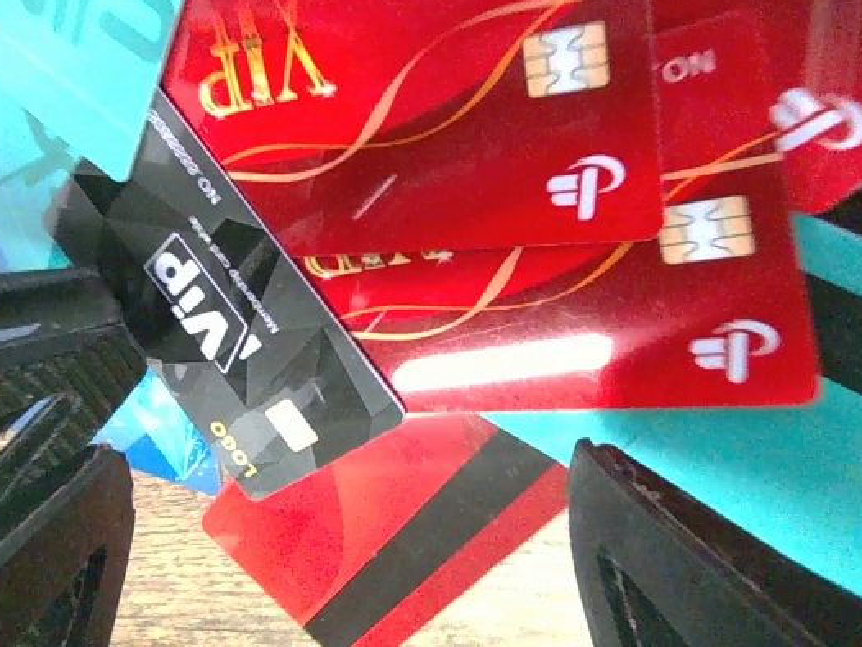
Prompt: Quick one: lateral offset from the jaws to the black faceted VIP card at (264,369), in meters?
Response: left 0.018m

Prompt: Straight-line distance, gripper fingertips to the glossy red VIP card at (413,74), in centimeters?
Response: 6.4cm

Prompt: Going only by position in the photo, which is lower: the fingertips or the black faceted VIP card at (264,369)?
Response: the fingertips

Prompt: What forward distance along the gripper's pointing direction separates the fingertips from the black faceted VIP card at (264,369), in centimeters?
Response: 4.1cm

